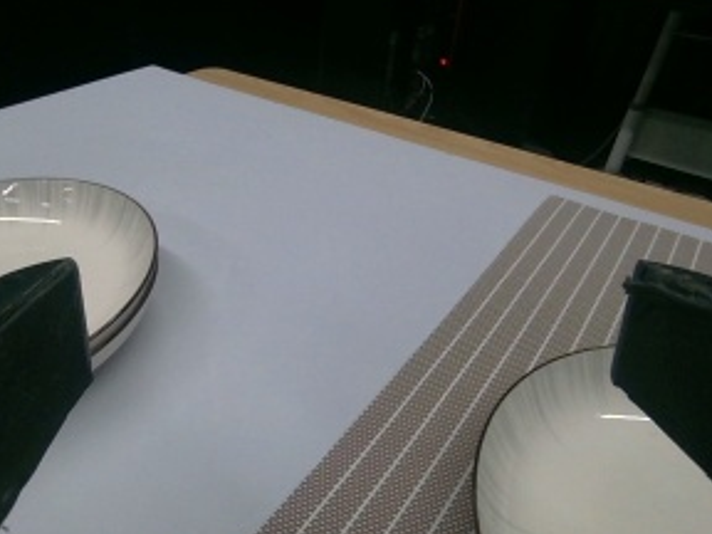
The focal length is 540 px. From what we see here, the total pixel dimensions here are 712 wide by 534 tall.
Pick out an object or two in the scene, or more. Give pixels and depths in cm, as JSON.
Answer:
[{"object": "striped mat", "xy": [475, 377], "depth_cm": 26.4}, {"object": "single white plate", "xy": [624, 488], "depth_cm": 22.1}]

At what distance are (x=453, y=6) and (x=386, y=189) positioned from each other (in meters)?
1.648

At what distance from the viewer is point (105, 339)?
0.220 metres

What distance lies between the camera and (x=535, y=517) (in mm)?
208

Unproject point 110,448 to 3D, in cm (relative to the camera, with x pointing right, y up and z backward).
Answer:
(-10.3, -7.6, -21.6)

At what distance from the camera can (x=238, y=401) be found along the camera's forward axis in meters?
0.242

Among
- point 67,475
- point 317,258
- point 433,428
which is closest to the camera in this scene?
point 67,475

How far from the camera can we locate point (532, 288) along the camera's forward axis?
1.065 ft

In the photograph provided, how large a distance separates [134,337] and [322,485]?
0.126 meters

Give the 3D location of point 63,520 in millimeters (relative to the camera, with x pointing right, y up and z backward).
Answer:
(-109, -95, -190)

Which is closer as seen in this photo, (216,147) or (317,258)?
(317,258)

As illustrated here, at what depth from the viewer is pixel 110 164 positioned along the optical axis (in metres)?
0.423

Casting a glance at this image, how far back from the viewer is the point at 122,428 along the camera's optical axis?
0.737 feet

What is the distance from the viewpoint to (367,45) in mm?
1542

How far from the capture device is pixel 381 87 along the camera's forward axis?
5.486ft

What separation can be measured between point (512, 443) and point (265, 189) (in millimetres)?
258

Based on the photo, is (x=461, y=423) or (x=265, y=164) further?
(x=265, y=164)

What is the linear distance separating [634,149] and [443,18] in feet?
2.474
